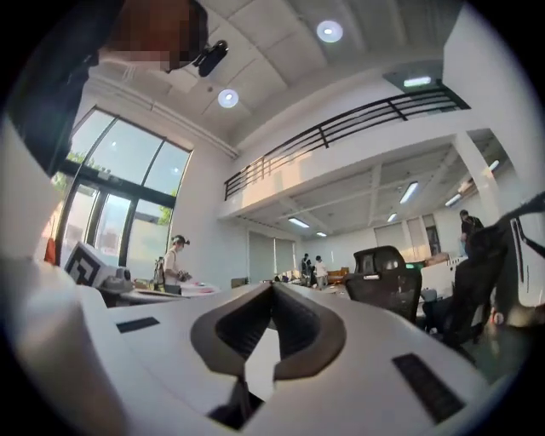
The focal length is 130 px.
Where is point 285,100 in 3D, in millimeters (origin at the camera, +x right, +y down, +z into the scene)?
(324, -3684, 3114)

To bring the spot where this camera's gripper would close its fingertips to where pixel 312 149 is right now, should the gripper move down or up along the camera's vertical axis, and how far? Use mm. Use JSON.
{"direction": "up", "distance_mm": 1462}

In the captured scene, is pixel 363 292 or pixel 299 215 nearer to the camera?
pixel 363 292

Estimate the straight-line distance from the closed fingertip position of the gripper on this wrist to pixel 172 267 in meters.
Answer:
2.195

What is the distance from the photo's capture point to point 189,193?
3063mm

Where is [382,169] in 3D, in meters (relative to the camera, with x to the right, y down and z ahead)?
(2.257, -1.054, 2.126)

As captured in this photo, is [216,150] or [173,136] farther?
[216,150]

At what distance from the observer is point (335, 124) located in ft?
7.002

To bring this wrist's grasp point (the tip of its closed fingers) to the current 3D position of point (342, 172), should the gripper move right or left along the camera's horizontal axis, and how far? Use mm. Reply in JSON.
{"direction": "right", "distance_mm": 1098}

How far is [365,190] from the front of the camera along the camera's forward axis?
2.695 metres

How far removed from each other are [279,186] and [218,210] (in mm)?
2187

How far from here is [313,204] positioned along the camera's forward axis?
3580 millimetres

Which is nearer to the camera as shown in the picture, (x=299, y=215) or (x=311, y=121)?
(x=311, y=121)

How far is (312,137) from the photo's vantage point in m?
2.439

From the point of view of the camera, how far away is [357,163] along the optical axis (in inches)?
65.33

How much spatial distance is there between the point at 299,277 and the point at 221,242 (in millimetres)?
4726

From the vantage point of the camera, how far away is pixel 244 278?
391.3 cm

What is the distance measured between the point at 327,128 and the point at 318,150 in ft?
1.890

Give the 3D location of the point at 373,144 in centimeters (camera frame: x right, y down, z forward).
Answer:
(147.0, -112.2, 148.0)

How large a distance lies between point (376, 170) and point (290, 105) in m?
2.928

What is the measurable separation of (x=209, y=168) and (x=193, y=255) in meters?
2.706

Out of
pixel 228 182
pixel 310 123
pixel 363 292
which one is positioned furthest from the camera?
pixel 228 182

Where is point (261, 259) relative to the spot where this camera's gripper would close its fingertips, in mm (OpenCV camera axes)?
(-508, 1501, 4703)

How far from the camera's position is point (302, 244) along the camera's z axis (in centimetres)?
656.4

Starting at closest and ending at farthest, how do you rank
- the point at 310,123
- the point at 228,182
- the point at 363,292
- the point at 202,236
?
1. the point at 363,292
2. the point at 310,123
3. the point at 202,236
4. the point at 228,182

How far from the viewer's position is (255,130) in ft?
11.839

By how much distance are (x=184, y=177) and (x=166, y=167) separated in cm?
63.6
